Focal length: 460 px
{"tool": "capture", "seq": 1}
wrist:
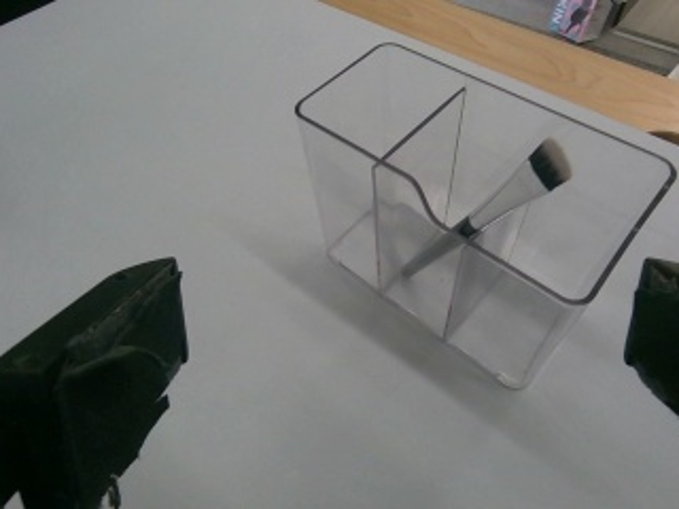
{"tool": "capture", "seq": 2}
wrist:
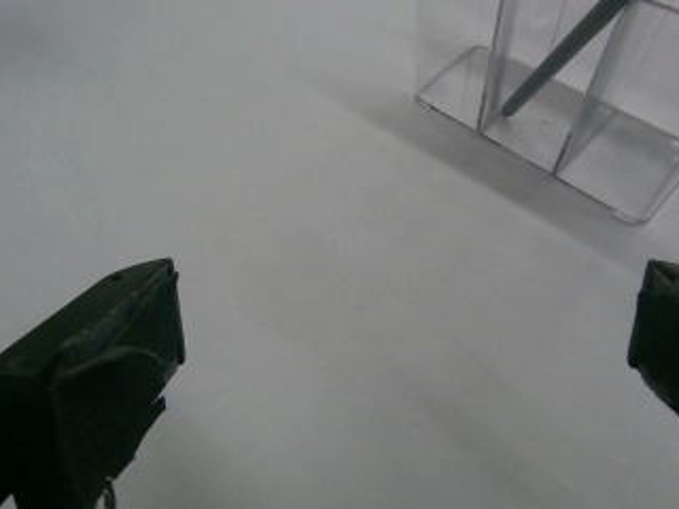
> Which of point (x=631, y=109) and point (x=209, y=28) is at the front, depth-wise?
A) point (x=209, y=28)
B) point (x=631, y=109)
B
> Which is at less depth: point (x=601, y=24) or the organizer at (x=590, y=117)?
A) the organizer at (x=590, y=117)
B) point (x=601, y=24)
B
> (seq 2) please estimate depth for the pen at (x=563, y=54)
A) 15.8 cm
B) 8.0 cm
A
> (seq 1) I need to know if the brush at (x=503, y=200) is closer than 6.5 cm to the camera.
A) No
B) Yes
A
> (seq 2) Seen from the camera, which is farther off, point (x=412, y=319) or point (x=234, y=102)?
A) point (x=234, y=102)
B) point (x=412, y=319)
A
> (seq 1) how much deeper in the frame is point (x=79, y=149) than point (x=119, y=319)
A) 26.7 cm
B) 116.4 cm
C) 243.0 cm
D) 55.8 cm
A
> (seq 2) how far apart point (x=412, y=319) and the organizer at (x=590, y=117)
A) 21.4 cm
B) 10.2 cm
B
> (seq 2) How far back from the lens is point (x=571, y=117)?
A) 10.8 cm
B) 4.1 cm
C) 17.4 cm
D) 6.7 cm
C
